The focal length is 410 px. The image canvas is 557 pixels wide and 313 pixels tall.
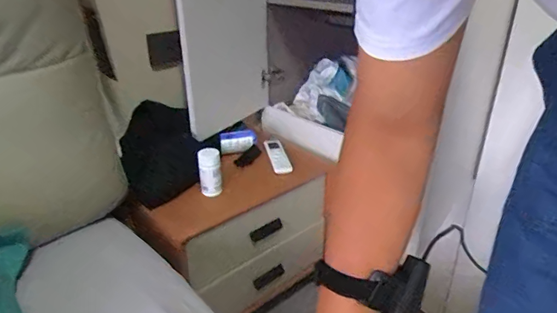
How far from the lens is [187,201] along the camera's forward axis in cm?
103.8

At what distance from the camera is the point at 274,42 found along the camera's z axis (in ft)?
4.366

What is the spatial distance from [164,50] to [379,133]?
0.906 meters

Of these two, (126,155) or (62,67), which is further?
(126,155)

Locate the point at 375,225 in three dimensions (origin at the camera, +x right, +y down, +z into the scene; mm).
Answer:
(88, 62, 371)

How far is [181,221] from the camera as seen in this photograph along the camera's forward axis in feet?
3.407

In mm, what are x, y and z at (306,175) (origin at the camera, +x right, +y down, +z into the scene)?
(87, 59, 1280)

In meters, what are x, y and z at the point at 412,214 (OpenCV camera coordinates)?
(0.123, 0.053, 0.377)

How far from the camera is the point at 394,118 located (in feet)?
1.159

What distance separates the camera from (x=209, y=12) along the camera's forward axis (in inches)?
41.12

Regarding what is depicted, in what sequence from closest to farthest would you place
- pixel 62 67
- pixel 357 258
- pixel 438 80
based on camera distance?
1. pixel 438 80
2. pixel 357 258
3. pixel 62 67

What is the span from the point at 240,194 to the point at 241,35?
45.7 centimetres

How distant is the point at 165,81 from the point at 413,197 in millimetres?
922

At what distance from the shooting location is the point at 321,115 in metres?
1.320

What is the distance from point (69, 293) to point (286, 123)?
789 mm

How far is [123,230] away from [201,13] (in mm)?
557

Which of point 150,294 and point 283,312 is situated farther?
point 283,312

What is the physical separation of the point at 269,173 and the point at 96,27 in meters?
0.605

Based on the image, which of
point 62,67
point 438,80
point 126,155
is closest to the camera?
point 438,80

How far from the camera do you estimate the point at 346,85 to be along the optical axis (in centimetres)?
134.0

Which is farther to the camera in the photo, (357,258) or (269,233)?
(269,233)

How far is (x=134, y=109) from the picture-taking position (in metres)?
1.091

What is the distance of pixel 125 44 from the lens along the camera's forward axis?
38.06 inches
